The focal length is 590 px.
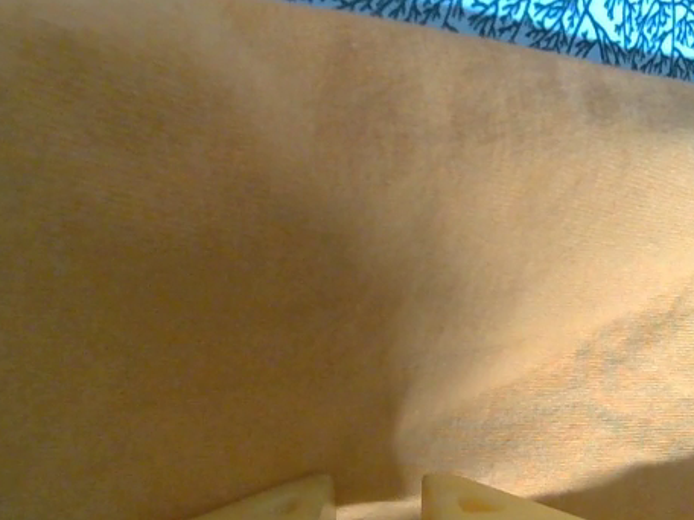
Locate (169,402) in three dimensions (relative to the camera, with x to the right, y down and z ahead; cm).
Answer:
(-2.3, 1.8, 7.6)

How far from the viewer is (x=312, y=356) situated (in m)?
0.08

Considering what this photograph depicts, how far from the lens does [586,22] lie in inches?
3.58

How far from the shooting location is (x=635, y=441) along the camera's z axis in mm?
119

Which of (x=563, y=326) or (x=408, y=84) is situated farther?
(x=563, y=326)

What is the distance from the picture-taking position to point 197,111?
6.6 cm

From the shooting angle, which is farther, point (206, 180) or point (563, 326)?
point (563, 326)

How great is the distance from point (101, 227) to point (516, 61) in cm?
6.0

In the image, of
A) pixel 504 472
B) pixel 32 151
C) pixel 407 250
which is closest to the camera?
pixel 32 151

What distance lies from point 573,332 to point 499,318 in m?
0.02

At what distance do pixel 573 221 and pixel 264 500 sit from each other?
0.06 m

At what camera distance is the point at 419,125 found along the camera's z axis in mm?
78

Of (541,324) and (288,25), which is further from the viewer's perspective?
(541,324)

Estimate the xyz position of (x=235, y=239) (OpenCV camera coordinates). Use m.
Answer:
(-0.014, -0.002, 0.073)

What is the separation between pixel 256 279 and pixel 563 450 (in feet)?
0.23

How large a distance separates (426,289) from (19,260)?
0.169 feet

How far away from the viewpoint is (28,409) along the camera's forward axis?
69 millimetres

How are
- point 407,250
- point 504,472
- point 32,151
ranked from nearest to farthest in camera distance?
1. point 32,151
2. point 407,250
3. point 504,472

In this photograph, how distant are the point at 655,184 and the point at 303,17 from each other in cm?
6.4

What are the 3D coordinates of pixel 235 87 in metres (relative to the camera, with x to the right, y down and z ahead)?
(-0.013, -0.019, 0.068)

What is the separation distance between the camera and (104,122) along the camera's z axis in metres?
0.06

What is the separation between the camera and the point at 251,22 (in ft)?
0.23

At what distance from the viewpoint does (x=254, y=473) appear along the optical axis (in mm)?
83
